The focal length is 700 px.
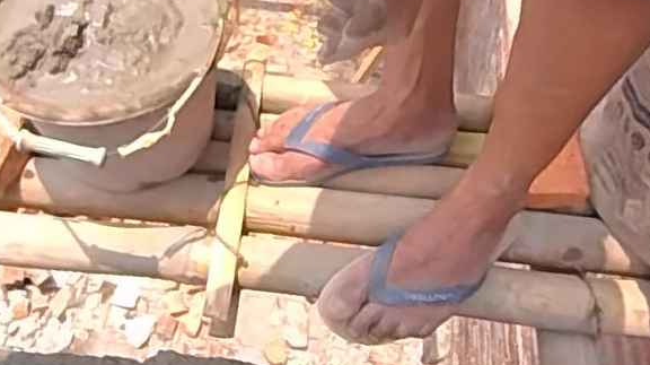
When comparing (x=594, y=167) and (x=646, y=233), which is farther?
(x=594, y=167)

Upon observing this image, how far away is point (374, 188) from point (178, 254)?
0.828 feet

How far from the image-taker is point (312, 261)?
782 mm

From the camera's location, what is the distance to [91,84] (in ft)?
2.251

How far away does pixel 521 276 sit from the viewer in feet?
2.575

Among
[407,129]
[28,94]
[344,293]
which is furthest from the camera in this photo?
[407,129]

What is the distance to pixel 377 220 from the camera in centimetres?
84.9

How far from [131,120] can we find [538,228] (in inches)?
18.39

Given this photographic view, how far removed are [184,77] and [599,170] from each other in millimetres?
495

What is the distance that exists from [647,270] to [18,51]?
2.379ft

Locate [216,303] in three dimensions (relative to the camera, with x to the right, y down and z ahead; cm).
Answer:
(-11.8, 13.0, 75.3)

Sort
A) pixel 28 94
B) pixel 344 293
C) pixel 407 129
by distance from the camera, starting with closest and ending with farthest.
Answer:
pixel 28 94
pixel 344 293
pixel 407 129

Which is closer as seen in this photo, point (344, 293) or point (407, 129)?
point (344, 293)

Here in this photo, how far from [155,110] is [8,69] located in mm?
172

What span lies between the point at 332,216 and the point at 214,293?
0.587 feet

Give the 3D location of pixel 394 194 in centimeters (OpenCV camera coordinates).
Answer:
(8.4, 1.5, 86.7)

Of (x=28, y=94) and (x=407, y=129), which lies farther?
(x=407, y=129)

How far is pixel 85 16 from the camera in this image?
75.9cm

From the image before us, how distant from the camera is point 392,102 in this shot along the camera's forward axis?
0.808 m

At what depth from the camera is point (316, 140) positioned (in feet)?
2.760

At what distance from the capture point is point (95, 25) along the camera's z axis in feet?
2.475

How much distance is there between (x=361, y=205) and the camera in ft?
2.818

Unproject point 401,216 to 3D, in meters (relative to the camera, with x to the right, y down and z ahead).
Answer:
(0.091, 0.041, 0.850)
